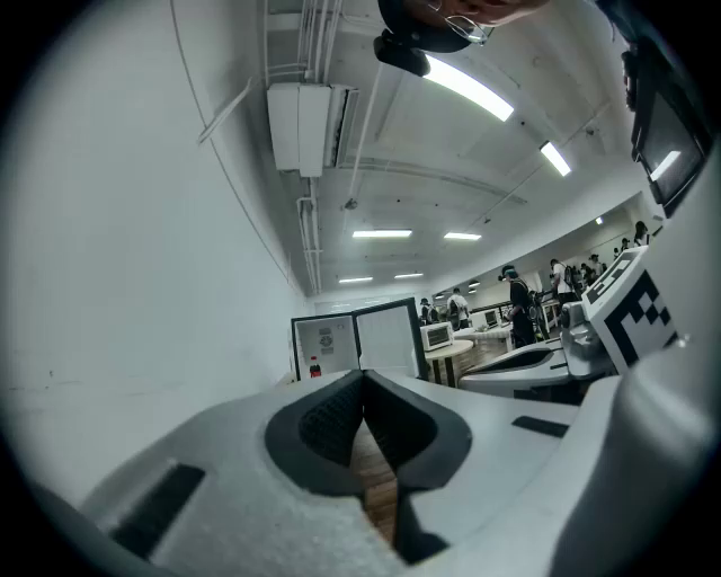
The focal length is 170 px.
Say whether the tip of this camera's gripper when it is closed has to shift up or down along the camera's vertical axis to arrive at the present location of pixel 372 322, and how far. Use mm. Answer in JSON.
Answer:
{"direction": "down", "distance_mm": 151}

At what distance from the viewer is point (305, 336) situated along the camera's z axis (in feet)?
3.994

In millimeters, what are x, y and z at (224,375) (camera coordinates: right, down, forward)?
(-748, 478, 717)

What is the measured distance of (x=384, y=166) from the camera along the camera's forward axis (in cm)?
221.0

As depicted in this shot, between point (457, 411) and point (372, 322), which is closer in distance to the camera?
point (457, 411)

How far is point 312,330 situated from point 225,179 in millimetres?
1226

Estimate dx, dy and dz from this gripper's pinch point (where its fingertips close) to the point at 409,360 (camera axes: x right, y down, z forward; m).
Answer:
(0.241, 0.325, 0.730)

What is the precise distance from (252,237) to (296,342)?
1072 mm

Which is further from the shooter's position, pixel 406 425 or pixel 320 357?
pixel 320 357

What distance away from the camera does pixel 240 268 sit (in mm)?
1111

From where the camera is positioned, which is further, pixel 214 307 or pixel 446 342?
pixel 446 342

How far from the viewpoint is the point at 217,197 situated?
762 millimetres

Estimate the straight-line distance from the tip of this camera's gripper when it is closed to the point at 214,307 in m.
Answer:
1.027

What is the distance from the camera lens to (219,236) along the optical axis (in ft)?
2.676

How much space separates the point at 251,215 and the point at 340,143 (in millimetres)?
1195

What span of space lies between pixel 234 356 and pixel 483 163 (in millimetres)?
4204

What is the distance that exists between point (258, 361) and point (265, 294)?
70.0 cm

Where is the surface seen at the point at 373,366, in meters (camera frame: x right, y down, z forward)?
(0.067, 0.466, 0.952)

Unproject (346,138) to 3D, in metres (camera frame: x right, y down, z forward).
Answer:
(-0.166, -1.587, 1.445)

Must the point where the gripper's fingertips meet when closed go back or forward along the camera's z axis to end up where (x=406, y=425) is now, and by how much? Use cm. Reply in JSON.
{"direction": "back", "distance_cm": 4.4}

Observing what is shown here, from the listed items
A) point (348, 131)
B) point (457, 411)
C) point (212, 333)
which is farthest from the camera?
point (348, 131)

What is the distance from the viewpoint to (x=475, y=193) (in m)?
3.163

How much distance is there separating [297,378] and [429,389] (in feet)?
3.640

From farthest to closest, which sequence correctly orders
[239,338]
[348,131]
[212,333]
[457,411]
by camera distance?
[348,131] > [239,338] > [212,333] > [457,411]

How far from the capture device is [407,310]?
0.880m

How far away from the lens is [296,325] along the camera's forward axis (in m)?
1.049

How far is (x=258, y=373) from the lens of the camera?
1.168m
